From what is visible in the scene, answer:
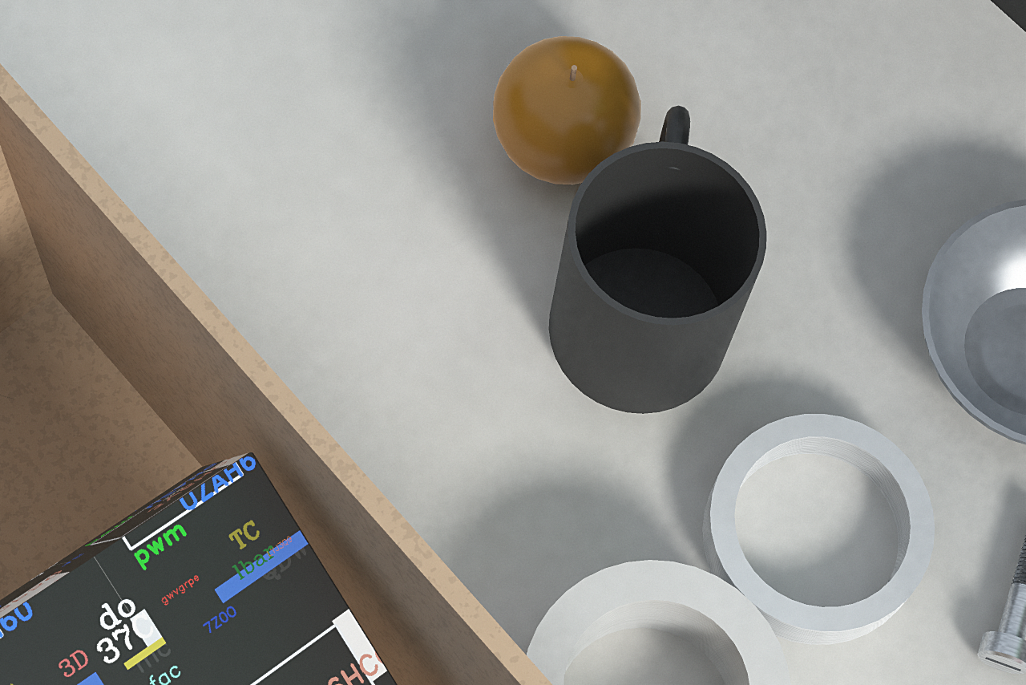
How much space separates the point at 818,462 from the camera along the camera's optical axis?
1.001 metres

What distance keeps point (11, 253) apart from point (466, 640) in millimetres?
302

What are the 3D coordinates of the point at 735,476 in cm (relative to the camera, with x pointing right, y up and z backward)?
(9.6, -5.7, -97.1)

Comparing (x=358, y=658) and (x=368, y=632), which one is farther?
(x=368, y=632)

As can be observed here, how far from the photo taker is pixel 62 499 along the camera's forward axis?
97.2cm

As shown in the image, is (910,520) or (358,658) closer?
(358,658)

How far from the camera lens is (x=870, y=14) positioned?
42.69 inches

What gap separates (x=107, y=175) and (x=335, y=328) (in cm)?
12.8

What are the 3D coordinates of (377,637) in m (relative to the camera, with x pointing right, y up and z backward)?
(-0.054, -0.118, -0.901)

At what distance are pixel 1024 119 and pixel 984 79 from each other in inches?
1.07

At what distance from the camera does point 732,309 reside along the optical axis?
914mm

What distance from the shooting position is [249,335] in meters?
1.007

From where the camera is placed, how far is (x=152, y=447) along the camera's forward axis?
0.983 meters

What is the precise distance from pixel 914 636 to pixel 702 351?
15.8 cm

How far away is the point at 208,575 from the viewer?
0.779 m

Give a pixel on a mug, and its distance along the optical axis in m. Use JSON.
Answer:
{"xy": [655, 262], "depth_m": 1.027}

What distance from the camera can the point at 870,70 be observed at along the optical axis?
1.073m
